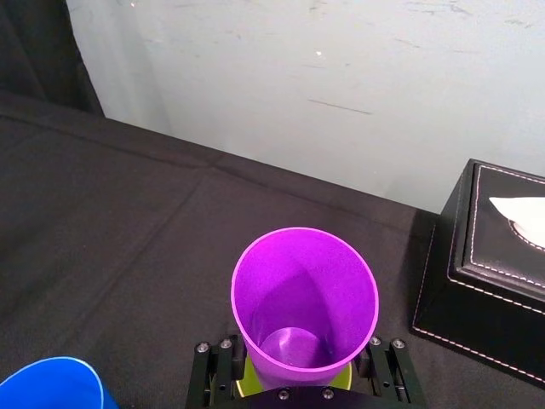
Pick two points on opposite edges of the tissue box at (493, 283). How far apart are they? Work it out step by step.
Real span: about 15.3 cm
Opposite edges: (477, 359), (519, 172)
Span in pixels = sqrt((519 - 477)^2 + (359 - 172)^2) = 192 px
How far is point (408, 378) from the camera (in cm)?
13.8
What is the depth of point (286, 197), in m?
0.387
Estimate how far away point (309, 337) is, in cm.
19.9
